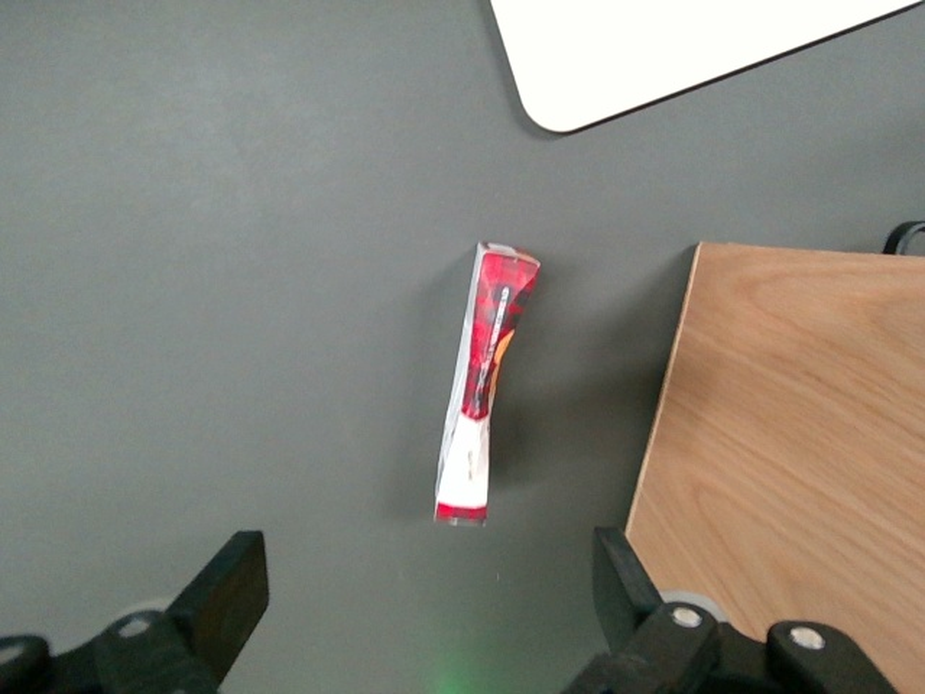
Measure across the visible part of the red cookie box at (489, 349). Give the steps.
Actual span ≈ 21.3 cm
Opposite edges: (454, 524), (510, 247)
Span in the image = √((510 − 454)² + (524 − 247)²) = 283 px
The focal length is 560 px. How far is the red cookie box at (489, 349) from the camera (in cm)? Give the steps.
Depth = focal length × actual span ÷ span in the image = 560 × 21.3 ÷ 283 = 42.1 cm
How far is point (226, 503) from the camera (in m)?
0.53
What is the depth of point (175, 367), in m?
0.49
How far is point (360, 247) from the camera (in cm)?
47.8
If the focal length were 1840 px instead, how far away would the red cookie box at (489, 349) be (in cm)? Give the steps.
Depth = focal length × actual span ÷ span in the image = 1840 × 21.3 ÷ 283 = 138.5 cm
